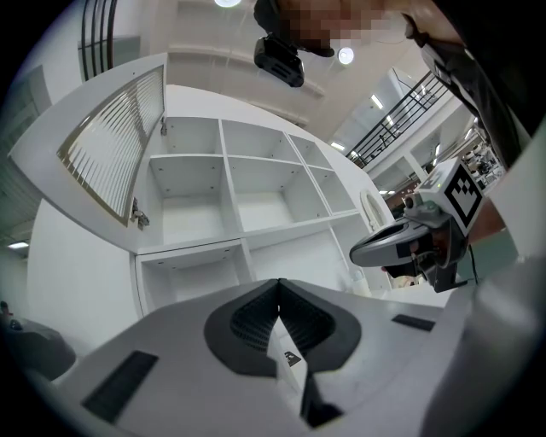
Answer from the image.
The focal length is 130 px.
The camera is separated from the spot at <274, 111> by 156.3 inches.
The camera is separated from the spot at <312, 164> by 36.4 inches.
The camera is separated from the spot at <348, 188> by 54.1 inches.
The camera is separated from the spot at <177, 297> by 14.4 inches.
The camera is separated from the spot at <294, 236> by 24.9 inches.
